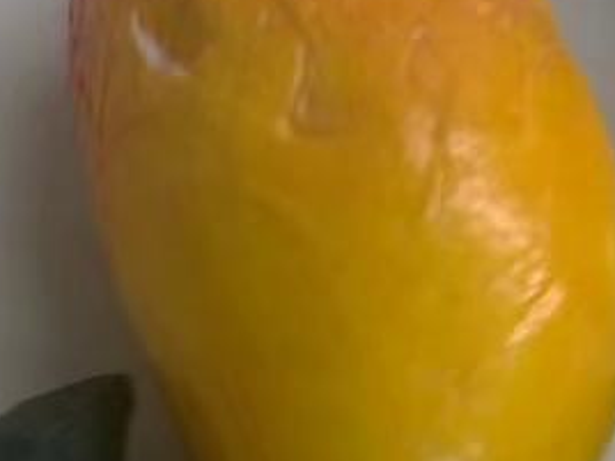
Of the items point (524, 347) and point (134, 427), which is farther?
point (134, 427)

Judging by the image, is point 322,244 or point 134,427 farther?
point 134,427

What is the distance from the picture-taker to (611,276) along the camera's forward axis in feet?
0.271

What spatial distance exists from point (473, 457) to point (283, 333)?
18mm

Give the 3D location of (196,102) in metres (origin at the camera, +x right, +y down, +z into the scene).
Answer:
(-0.010, -0.011, 0.079)

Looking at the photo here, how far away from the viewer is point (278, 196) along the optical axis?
0.245 feet

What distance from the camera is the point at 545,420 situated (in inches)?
2.96

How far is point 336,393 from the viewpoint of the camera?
0.070m

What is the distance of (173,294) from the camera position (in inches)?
3.08

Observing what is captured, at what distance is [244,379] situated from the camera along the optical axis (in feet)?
0.240

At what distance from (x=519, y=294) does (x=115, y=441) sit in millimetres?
42

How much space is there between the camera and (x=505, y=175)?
7.7 cm

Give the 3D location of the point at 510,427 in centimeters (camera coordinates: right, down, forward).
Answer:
(1.6, 1.6, 7.3)

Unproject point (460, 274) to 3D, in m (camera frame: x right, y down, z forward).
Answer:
(0.012, 0.004, 0.073)

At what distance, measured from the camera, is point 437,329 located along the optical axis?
7.2cm

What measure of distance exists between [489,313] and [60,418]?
0.039 m

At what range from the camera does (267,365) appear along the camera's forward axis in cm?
7.2
